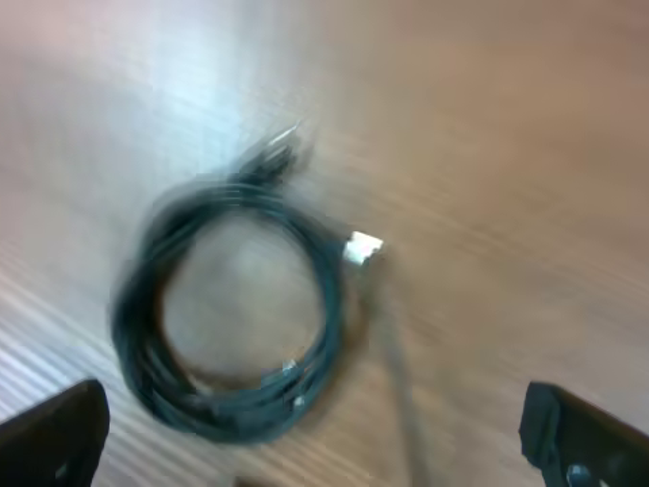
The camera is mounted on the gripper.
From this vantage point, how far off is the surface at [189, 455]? approx. 9.8 inches
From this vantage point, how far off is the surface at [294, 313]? approx. 9.7 inches
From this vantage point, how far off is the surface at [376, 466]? approx. 9.0 inches
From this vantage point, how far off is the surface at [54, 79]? approx. 11.7 inches
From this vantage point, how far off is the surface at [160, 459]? approx. 9.9 inches
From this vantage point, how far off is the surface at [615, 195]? approx. 8.7 inches
